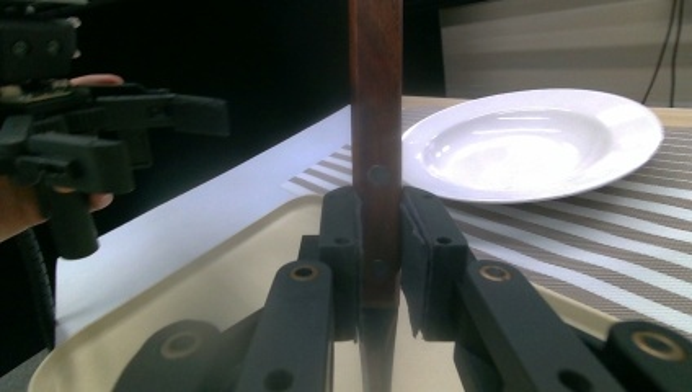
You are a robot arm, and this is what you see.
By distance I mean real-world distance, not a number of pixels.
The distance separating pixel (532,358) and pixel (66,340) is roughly thirty-four centimetres.
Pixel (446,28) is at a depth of one hundred fifty-one centimetres.
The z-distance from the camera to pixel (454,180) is thirty-three centimetres.
